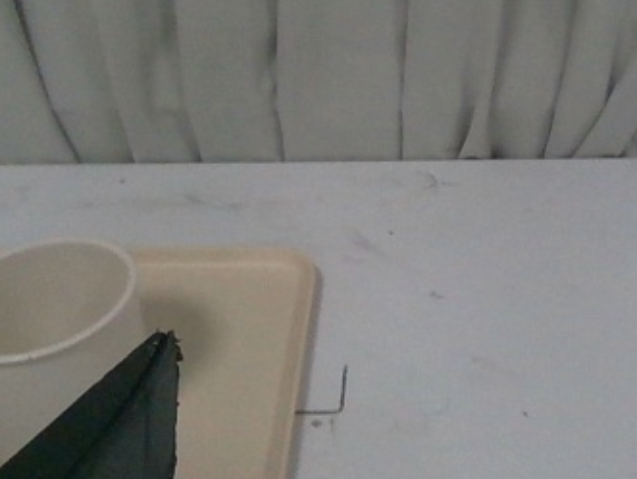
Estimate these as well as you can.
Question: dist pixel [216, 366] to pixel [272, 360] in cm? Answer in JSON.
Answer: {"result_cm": 3.3}

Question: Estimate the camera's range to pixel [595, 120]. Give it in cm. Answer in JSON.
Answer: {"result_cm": 60.7}

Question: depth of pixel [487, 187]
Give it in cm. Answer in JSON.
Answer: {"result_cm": 61.3}

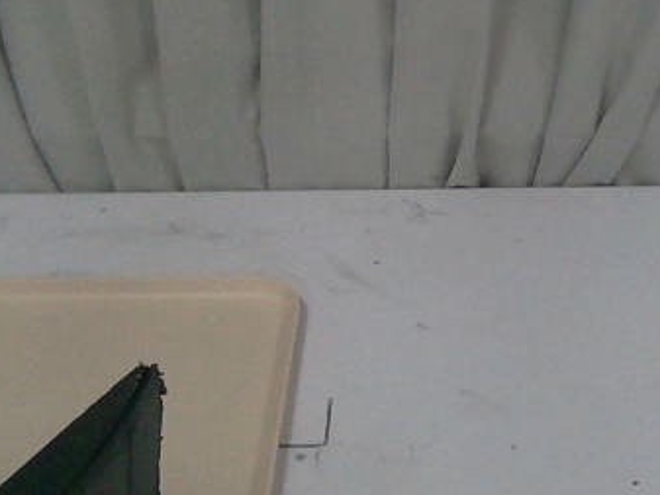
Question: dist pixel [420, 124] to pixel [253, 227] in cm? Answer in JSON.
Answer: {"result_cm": 15.4}

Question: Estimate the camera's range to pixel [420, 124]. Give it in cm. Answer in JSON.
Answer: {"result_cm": 60.8}

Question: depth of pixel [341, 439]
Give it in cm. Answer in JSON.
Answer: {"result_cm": 43.9}

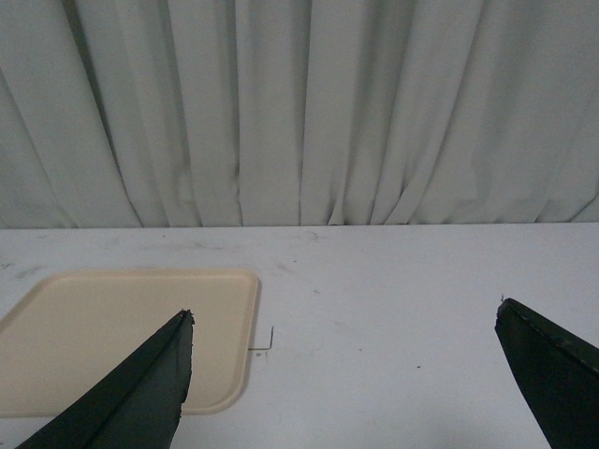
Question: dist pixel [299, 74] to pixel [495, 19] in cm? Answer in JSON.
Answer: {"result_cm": 25.6}

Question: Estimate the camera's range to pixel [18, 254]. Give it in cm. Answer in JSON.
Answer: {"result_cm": 59.5}

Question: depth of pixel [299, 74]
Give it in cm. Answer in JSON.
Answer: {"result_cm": 50.6}

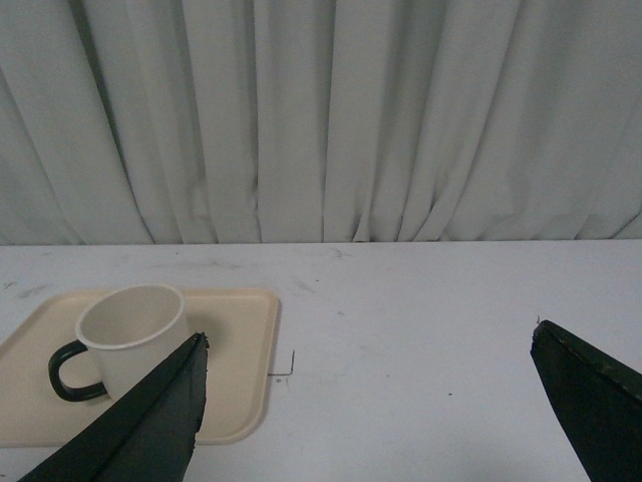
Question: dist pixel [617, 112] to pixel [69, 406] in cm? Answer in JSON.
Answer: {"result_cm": 73.4}

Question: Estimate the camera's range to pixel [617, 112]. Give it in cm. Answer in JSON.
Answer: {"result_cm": 52.3}

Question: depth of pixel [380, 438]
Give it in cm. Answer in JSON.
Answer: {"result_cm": 36.1}

